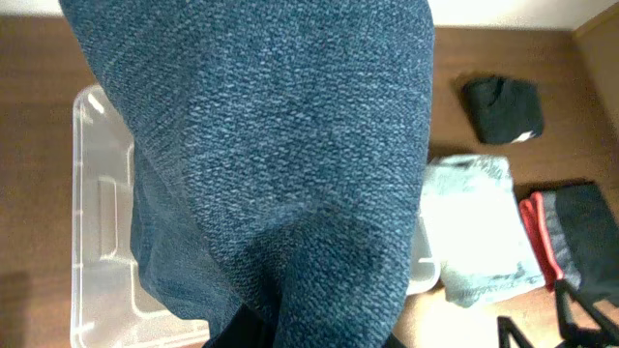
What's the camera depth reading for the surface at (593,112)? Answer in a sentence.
The distance between the lens and the surface at (593,112) is 28.8in.
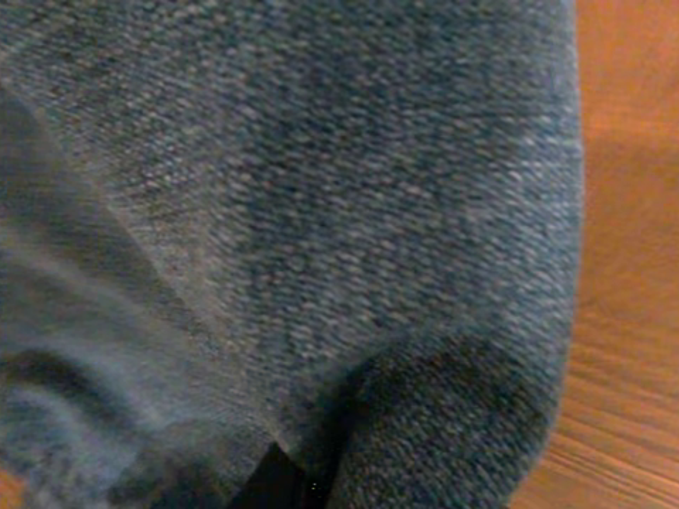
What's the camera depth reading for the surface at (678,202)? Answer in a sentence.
The distance between the lens and the surface at (678,202) is 5.1in.
